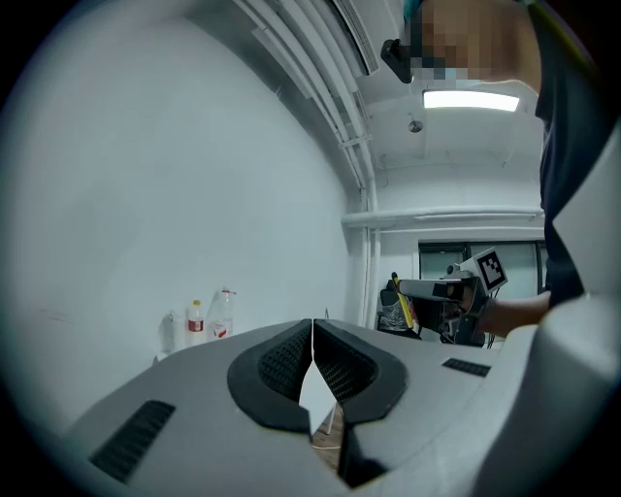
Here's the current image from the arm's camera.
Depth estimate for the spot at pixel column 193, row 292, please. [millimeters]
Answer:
540 mm or so.
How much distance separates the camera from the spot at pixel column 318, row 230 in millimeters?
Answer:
Around 1619 mm.
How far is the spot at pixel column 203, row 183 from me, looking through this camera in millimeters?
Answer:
It's about 583 mm away.
